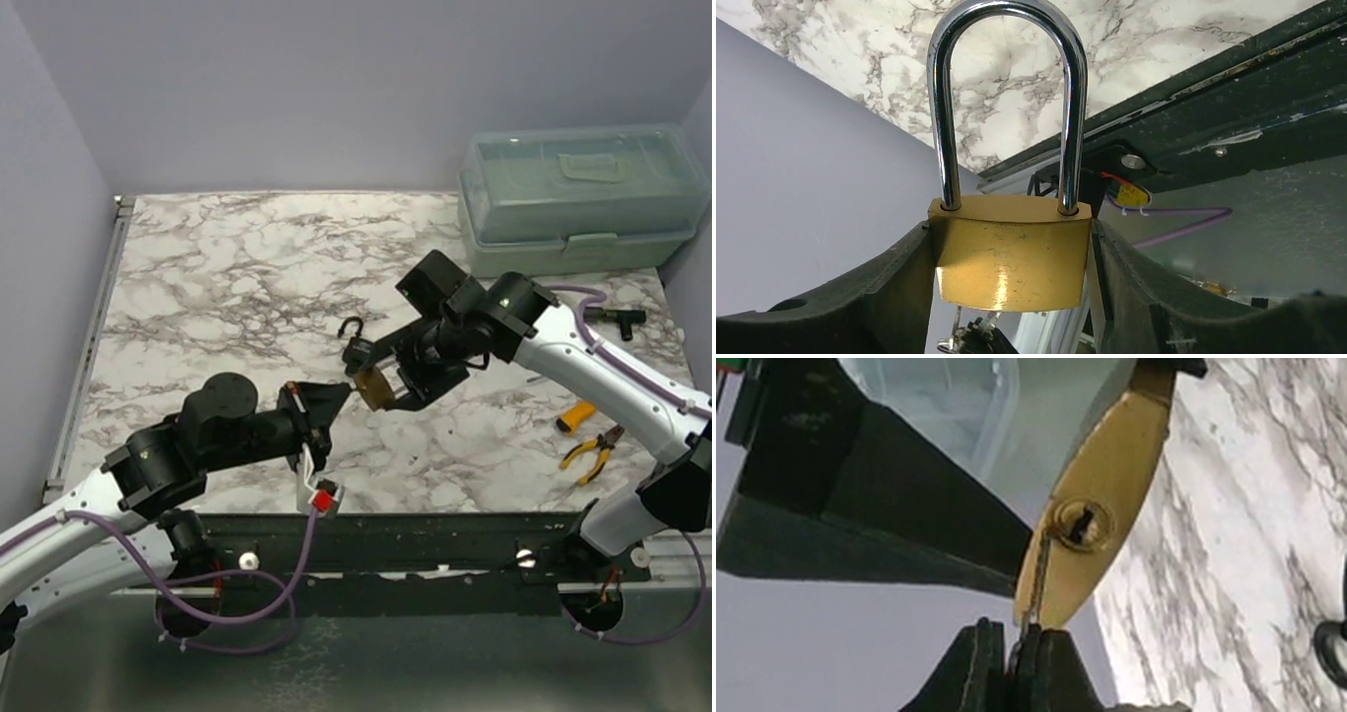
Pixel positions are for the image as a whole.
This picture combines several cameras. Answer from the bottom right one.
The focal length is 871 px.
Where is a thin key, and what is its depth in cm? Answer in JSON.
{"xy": [1038, 587], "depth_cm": 17.1}
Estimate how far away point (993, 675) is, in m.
0.119
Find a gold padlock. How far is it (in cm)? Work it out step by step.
Pixel: (1098, 494)
Edge pixels: (1060, 480), (1136, 518)
Span in pixels = √((1136 − 1060)² + (518 − 480)²) = 85 px
Physical span ≈ 1.6 cm
Distance = focal length × physical span / span in pixels = 871 × 1.6 / 85 = 16.4 cm
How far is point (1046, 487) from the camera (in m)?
0.762
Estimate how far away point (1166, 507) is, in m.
0.644
